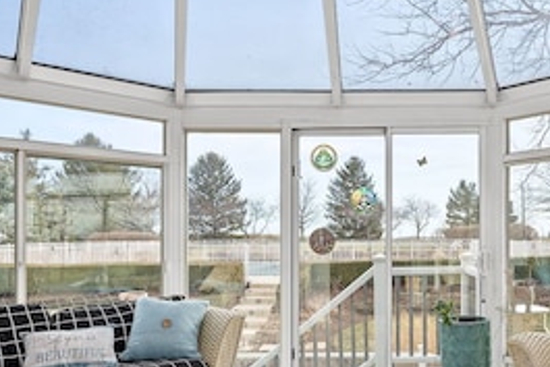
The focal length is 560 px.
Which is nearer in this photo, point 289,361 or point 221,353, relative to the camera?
point 221,353

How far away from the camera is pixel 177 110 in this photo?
15.9 ft

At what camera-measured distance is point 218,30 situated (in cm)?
455

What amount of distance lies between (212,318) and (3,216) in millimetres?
1612

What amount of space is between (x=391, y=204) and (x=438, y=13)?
59.5 inches

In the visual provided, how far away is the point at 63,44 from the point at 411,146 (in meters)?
2.68

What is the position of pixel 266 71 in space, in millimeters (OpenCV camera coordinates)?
(-20, -866, 4726)

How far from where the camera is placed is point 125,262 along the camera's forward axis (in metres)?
4.60

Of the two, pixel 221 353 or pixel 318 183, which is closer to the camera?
pixel 221 353

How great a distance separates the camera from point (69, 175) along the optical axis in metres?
4.48

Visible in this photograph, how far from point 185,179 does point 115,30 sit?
120cm

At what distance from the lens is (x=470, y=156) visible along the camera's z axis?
15.0 feet

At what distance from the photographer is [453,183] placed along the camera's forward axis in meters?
4.58

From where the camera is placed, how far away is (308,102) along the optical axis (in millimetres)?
4761

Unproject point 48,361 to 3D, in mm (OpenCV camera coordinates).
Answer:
(-1292, 1068, 3450)

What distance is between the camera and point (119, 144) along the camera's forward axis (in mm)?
4678

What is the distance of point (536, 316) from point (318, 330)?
179cm

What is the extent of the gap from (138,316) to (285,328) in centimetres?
130

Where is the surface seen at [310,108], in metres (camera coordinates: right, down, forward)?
(0.33, -0.59, 4.77)

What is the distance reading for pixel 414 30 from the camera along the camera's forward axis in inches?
172
